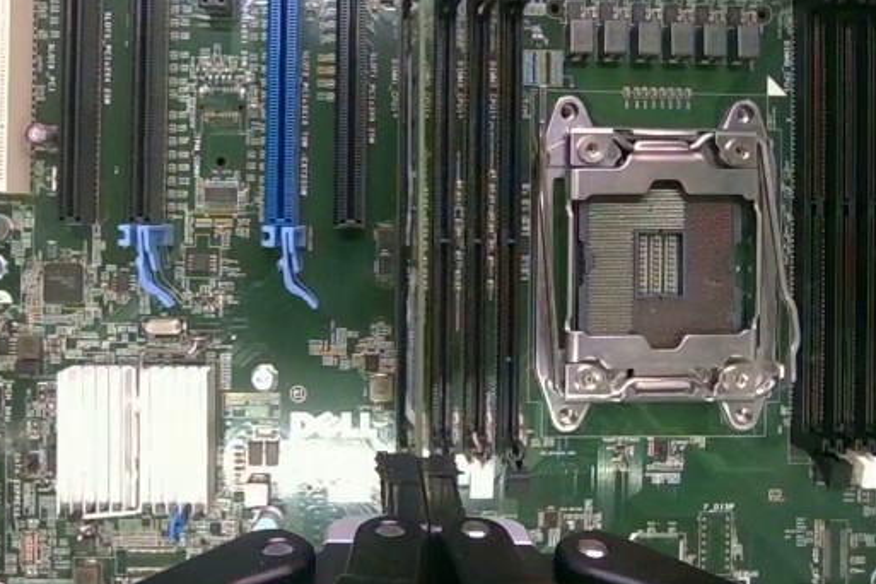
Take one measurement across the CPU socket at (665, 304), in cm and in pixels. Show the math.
True span: about 8.3 cm
Endpoints: (665, 130), (665, 400)
Span in the image = 400 - 130 = 270 px
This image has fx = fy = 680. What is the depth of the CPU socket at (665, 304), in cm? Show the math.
Depth = focal length * true span / span in the image = 680 * 8.3 / 270 = 20.9 cm
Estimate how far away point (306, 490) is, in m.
0.205
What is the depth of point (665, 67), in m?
0.210
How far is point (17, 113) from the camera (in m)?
0.196
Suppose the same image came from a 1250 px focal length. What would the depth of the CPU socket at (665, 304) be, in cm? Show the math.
Depth = focal length * true span / span in the image = 1250 * 8.3 / 270 = 38.4 cm
